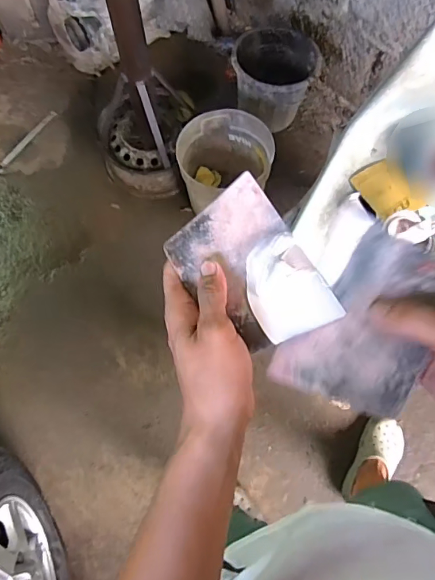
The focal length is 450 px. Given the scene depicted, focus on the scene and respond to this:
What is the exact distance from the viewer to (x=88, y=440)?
1413 millimetres

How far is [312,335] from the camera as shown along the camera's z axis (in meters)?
0.358

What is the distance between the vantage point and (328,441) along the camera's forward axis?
138.2 centimetres

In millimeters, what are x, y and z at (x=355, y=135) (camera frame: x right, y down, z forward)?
(296, -331, 962)

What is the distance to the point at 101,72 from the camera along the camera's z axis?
1.861 m

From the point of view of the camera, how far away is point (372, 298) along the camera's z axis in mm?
336

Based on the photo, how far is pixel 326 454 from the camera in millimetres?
1376

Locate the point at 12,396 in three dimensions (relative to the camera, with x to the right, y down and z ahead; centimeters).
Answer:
(-63.1, 32.6, 140.5)

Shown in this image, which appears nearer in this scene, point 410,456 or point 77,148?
point 410,456

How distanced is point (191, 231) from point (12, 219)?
1472 mm

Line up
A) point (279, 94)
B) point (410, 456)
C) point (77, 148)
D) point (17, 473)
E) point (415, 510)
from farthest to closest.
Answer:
1. point (77, 148)
2. point (279, 94)
3. point (410, 456)
4. point (17, 473)
5. point (415, 510)

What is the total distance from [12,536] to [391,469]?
995 millimetres

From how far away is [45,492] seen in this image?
1.344 metres

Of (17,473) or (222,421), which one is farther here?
(17,473)

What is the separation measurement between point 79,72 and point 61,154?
405mm

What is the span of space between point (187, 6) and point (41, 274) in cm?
112.5

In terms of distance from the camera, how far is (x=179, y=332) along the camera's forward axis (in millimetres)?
355

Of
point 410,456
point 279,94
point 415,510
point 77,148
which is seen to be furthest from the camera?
point 77,148

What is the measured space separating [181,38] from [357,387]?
1.957 metres

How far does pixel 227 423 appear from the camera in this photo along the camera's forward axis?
0.342 m

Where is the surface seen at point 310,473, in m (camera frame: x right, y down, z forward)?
(0.269, 0.532, 1.365)

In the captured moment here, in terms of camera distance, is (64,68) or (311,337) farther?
(64,68)

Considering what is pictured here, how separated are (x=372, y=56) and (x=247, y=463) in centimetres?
145.5
